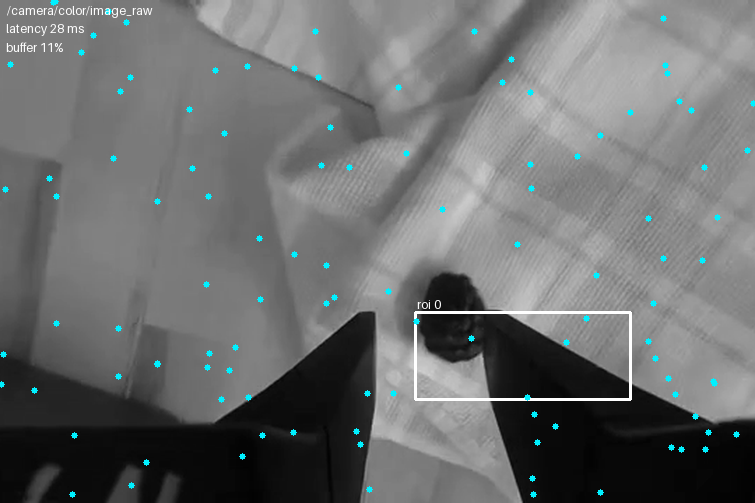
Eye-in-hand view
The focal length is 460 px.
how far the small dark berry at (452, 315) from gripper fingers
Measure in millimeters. 36 mm
